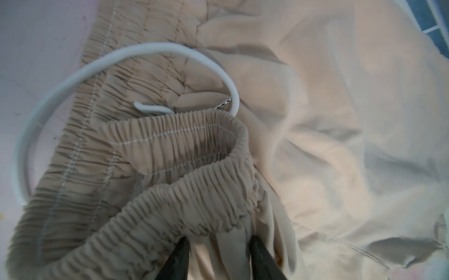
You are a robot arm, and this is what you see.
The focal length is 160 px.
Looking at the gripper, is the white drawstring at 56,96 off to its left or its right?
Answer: Looks like left.
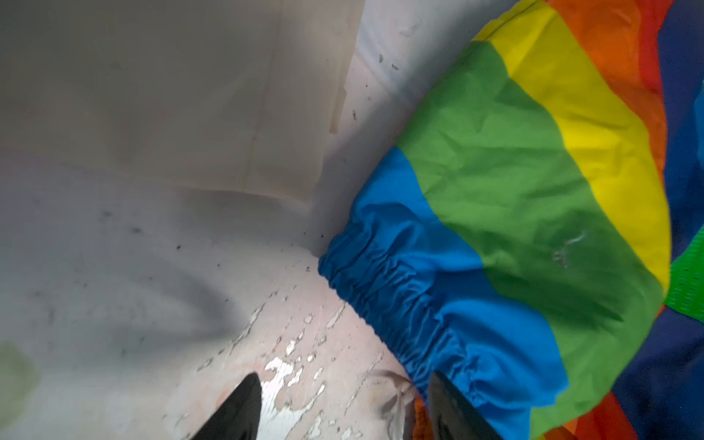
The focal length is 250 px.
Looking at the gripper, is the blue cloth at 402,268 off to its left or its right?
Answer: Looks like right.
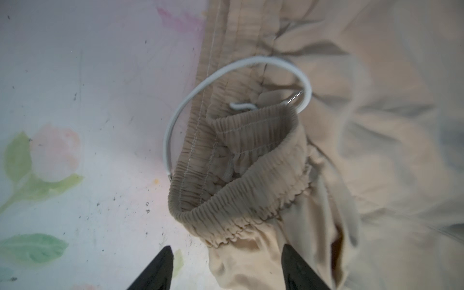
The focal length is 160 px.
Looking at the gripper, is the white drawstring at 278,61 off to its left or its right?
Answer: Looks like right.
